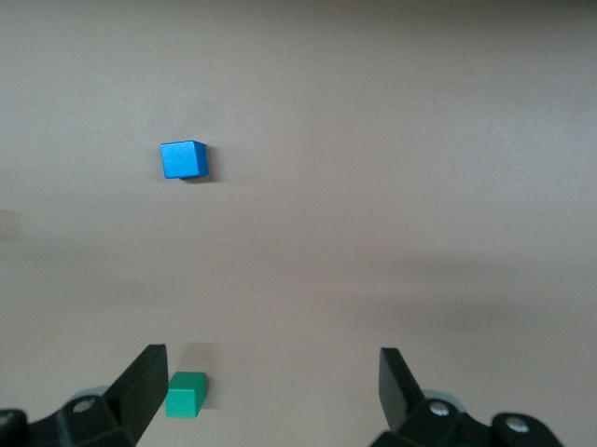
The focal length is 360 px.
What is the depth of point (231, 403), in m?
0.601
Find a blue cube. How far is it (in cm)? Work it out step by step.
Position in the image: (182, 159)
Edge pixels: (162, 162), (207, 157)
Span in the image = √((207 − 162)² + (162 − 157)²) = 45 px
Actual span ≈ 6.4 cm
Depth = focal length × actual span / span in the image = 360 × 6.4 / 45 = 51.2 cm
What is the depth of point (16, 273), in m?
0.582
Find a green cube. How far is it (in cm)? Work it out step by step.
Position in the image: (186, 393)
Edge pixels: (185, 372), (185, 417)
Span in the image = 417 − 372 = 45 px
Actual span ≈ 6.7 cm
Depth = focal length × actual span / span in the image = 360 × 6.7 / 45 = 53.6 cm
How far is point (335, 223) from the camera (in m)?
0.556
